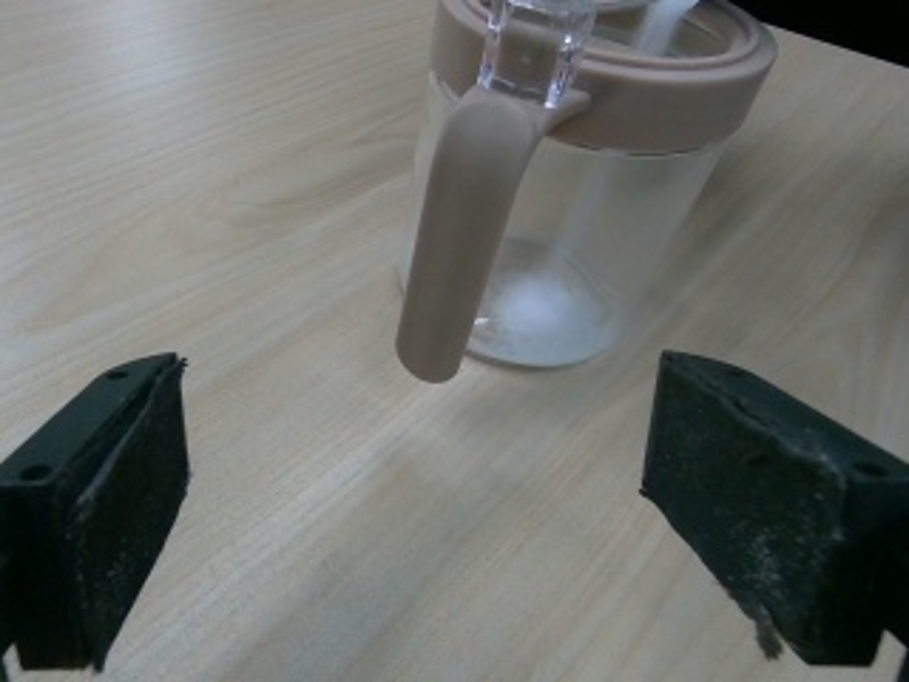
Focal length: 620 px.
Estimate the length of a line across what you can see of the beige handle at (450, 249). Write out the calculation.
Real size ≈ 6.6 cm
Opposite edges: (398, 357), (522, 101)
Size in the image = √((522 − 398)² + (357 − 101)²) = 284 px
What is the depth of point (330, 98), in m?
0.31
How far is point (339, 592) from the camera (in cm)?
14.1
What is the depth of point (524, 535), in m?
0.15
